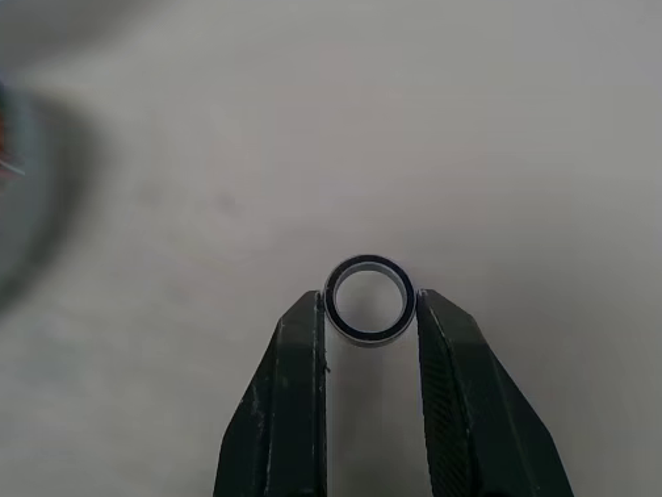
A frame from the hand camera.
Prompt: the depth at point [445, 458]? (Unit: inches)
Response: around 3.0 in

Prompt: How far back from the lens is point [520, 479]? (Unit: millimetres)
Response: around 63 mm

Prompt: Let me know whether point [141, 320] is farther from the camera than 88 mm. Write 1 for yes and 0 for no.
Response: 1

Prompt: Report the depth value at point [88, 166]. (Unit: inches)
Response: around 6.1 in

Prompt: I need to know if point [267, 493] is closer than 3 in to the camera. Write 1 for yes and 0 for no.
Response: 1

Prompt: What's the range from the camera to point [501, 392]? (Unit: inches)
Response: around 2.9 in

